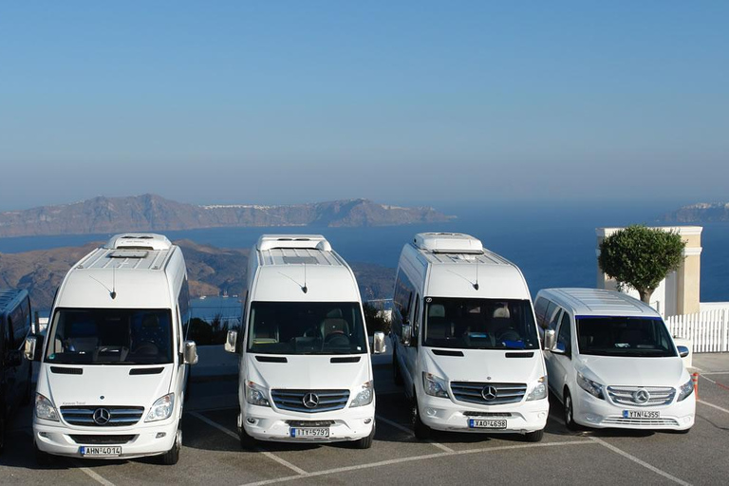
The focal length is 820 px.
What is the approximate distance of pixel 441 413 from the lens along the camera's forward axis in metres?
11.3

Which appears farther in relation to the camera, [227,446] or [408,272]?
[408,272]

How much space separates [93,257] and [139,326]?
7.57 feet

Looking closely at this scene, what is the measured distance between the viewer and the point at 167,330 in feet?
36.3

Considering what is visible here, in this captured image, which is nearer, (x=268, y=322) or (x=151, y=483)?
(x=151, y=483)

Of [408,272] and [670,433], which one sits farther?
[408,272]

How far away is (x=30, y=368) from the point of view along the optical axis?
13750 mm

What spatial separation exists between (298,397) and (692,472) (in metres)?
5.23

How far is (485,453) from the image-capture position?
11.3 metres

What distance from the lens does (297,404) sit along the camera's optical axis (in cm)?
1062

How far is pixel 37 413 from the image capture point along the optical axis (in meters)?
9.94

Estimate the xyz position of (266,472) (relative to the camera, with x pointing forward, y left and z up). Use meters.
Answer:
(10.38, 1.25, -2.91)

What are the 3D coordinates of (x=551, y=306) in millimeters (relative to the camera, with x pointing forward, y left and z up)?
(14672, -3362, -1132)

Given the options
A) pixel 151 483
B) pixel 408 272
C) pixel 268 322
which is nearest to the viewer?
pixel 151 483

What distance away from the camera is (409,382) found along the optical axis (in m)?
12.8

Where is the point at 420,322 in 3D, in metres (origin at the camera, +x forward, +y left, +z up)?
(12.40, -0.86, -1.20)

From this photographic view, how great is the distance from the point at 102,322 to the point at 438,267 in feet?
16.9

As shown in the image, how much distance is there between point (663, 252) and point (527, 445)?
36.3 ft

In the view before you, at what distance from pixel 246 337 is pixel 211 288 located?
1740 inches

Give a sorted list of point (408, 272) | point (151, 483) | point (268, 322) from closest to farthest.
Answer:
point (151, 483) < point (268, 322) < point (408, 272)

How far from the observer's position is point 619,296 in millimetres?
14836

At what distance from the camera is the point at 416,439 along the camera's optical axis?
11977 mm

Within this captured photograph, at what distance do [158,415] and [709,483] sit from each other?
690 centimetres
